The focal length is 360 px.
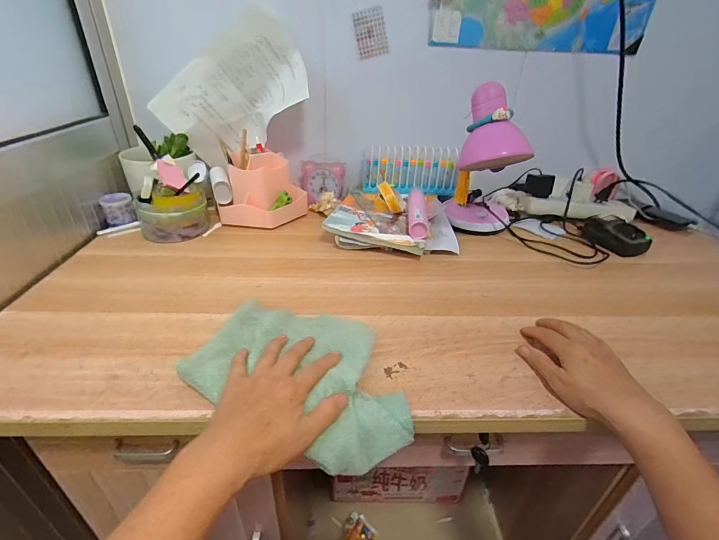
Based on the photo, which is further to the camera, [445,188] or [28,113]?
[445,188]

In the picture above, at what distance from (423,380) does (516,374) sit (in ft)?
0.355

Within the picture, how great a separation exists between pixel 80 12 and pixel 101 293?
50.0cm

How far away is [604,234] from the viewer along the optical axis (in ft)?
2.294

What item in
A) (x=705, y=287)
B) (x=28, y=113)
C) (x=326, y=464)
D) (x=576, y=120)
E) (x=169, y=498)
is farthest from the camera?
(x=576, y=120)

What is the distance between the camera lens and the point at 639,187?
921 mm

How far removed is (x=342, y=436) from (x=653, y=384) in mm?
361

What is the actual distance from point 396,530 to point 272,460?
789mm

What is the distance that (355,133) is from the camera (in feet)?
2.609

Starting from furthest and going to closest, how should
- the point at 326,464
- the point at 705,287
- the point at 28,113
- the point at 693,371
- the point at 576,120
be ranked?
the point at 576,120
the point at 705,287
the point at 28,113
the point at 693,371
the point at 326,464

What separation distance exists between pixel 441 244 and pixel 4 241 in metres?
0.648

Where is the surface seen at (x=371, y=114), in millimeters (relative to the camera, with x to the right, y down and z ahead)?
(26, -333, 775)

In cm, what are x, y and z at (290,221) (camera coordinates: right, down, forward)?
(-14.2, -9.8, 73.6)

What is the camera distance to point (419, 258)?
2.089ft

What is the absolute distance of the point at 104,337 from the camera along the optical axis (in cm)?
44.0

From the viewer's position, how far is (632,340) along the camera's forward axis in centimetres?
46.7

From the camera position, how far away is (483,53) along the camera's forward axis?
0.730 metres

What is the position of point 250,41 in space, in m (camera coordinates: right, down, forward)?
(-0.207, -0.432, 0.682)

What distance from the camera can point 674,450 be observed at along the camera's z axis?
1.002 feet

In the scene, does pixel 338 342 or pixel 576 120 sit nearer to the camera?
pixel 338 342

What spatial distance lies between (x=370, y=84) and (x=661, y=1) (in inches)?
67.87

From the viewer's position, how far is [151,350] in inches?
16.62
